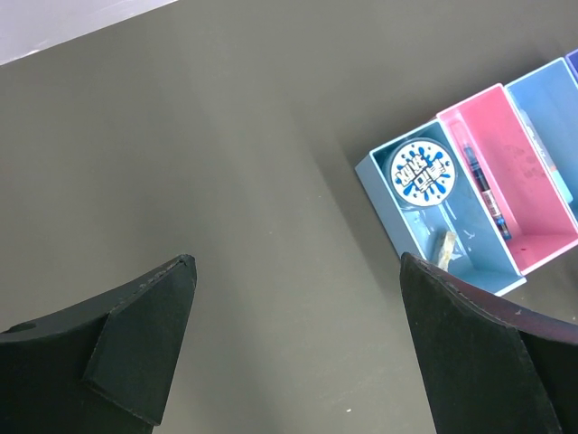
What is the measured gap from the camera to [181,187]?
0.367 meters

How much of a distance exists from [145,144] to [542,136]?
1.428 ft

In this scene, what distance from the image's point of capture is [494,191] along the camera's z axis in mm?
398

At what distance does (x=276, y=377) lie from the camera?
361mm

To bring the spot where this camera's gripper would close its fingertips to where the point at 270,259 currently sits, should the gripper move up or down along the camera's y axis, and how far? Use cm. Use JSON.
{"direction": "down", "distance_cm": 2.4}

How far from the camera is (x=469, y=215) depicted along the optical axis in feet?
1.140

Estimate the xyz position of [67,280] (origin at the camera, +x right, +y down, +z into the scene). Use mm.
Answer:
(-226, 63, 349)

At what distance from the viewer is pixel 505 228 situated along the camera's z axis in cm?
38.8

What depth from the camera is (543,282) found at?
0.397m

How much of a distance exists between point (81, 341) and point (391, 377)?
1.192ft

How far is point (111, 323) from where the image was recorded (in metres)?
0.084

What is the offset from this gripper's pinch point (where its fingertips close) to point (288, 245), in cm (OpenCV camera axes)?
(-0.6, 1.0, 22.3)

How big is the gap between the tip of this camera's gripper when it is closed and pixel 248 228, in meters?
0.226

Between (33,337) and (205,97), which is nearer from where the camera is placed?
(33,337)

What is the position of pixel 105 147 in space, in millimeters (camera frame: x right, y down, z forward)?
(-195, -72, 362)

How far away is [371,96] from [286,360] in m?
0.300

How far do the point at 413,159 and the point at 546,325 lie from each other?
258mm

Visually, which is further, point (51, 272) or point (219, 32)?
point (219, 32)

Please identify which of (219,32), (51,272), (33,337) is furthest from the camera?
(219,32)

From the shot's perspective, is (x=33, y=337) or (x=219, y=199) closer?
(x=33, y=337)

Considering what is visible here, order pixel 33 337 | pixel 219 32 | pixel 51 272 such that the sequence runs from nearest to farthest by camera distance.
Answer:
pixel 33 337 → pixel 51 272 → pixel 219 32

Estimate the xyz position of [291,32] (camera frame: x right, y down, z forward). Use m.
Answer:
(-0.003, -0.207, 0.392)

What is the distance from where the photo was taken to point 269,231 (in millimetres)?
372

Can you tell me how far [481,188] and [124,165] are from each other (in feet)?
1.267

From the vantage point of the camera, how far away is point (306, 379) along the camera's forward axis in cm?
36.3

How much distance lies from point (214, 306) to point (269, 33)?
301 millimetres

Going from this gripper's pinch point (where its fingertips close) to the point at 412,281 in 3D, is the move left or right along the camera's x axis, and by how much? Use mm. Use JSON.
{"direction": "right", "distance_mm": 44}
